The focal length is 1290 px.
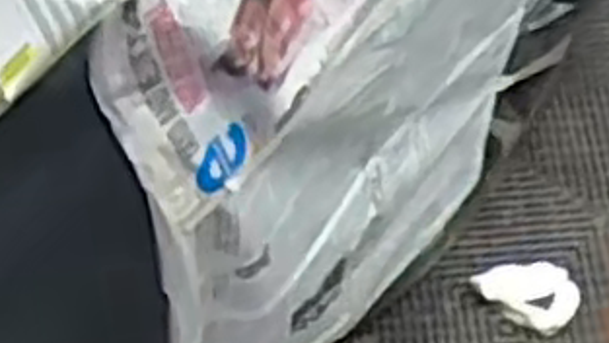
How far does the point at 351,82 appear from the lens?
3.321 feet

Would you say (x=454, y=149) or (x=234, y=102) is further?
(x=454, y=149)

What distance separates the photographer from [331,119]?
3.356 feet

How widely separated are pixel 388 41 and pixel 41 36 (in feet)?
1.531

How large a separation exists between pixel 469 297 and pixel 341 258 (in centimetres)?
38.2

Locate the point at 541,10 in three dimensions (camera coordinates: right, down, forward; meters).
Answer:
(0.259, -0.175, 1.424)

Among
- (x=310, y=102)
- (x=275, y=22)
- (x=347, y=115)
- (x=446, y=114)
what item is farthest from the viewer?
(x=446, y=114)

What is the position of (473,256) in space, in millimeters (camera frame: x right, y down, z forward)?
(208, 104, 1589)

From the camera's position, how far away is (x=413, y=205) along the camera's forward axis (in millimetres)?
1401

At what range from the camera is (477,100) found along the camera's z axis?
4.615 feet

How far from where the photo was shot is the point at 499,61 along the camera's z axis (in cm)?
138.5

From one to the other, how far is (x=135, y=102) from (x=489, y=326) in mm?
886

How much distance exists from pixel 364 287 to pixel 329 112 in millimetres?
423

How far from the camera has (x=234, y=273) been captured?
1061mm

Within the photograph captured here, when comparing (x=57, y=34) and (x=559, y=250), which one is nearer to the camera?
(x=57, y=34)

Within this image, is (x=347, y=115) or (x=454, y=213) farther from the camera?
(x=454, y=213)

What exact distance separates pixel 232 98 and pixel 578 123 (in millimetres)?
905

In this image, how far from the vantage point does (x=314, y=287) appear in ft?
3.917

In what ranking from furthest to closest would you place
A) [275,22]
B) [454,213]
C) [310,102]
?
[454,213] > [310,102] > [275,22]

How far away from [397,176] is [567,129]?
0.447 m

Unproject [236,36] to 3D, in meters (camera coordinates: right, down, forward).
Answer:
(-0.043, -0.085, 0.814)

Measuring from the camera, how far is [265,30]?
851 mm

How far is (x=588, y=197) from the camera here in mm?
1645
